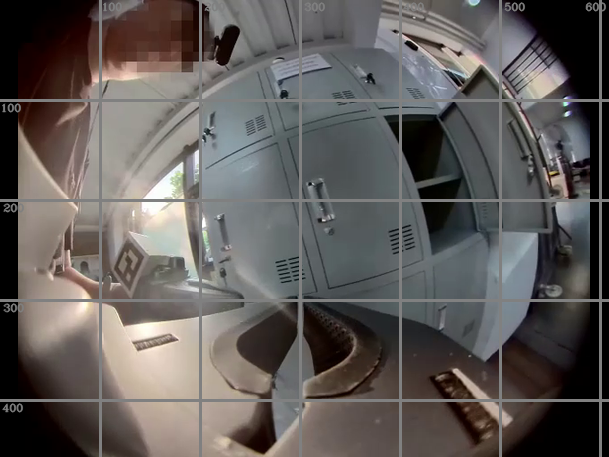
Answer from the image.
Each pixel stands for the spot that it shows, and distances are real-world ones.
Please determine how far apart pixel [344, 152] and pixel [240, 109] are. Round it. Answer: 39 centimeters
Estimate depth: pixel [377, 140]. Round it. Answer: 29 centimeters
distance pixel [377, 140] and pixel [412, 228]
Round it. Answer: 24 centimeters
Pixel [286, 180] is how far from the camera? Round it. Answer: 32 centimeters
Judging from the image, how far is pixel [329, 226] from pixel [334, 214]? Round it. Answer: 3 centimeters
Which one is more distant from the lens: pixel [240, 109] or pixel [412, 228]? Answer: Pixel [240, 109]
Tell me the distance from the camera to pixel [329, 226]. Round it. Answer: 30 centimeters
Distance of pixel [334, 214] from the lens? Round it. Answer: 30 centimeters
